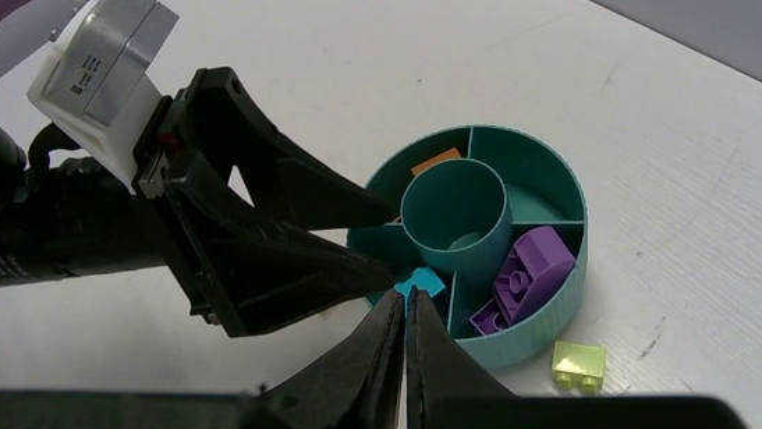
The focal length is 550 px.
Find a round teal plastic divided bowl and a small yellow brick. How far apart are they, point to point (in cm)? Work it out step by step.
Round teal plastic divided bowl: pixel (542, 188), depth ≈ 38.7 cm
Small yellow brick: pixel (578, 365), depth ≈ 34.3 cm
Difference in the image plane ≈ 11.7 cm
Depth difference = 38.7 - 34.3 = 4.4 cm
Total distance = √(difference in the image plane² + depth difference²) = √(11.7² + 4.4²) = 12.5 cm
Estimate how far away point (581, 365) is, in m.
0.343
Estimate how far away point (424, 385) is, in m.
0.084
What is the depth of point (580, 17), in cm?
51.3
